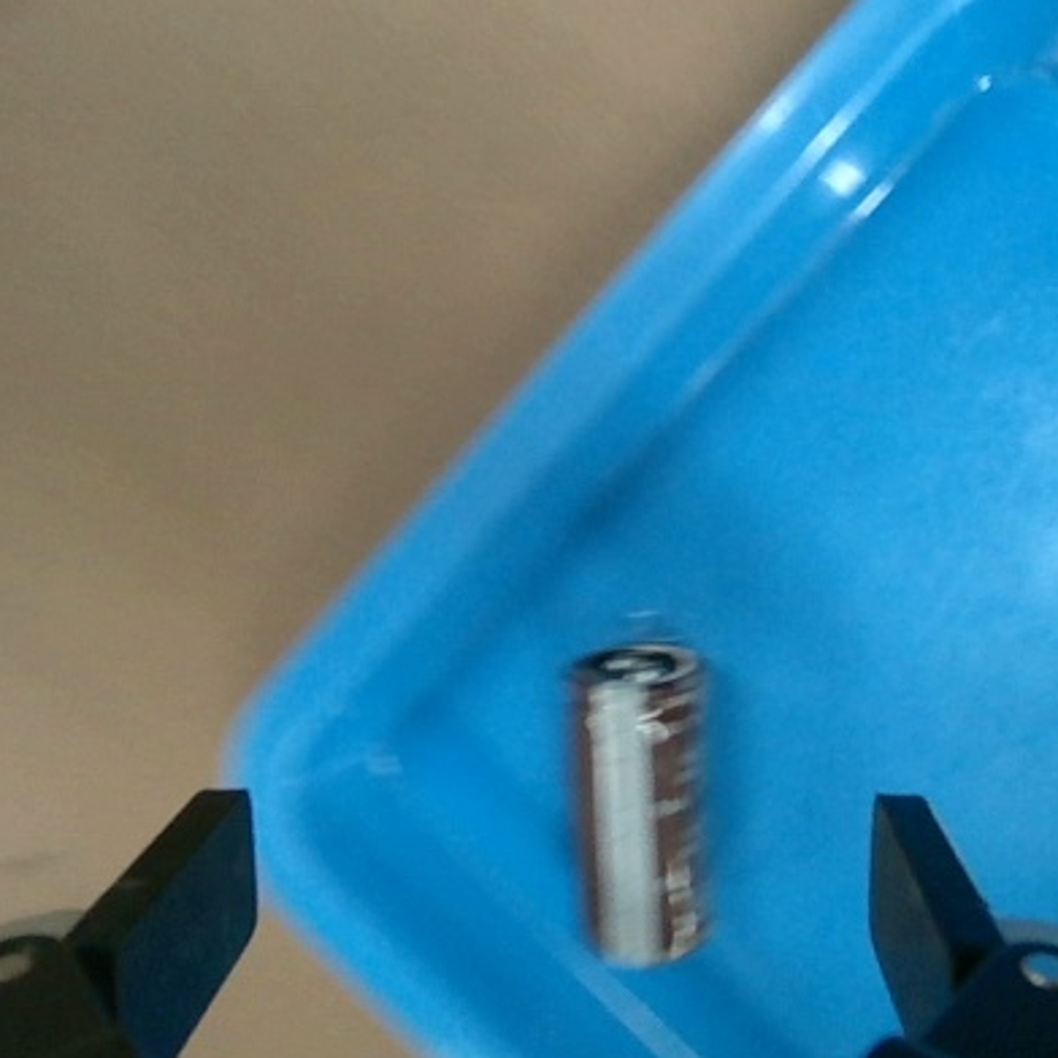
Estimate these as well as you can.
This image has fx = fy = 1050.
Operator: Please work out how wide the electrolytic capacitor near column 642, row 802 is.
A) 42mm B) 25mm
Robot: B
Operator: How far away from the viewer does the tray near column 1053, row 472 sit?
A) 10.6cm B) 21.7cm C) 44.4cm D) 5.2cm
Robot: B
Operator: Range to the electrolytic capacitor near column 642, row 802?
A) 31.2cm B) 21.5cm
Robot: B
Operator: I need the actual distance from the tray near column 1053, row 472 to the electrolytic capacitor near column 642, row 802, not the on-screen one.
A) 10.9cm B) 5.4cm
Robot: A
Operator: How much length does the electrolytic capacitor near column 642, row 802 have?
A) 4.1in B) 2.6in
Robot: B
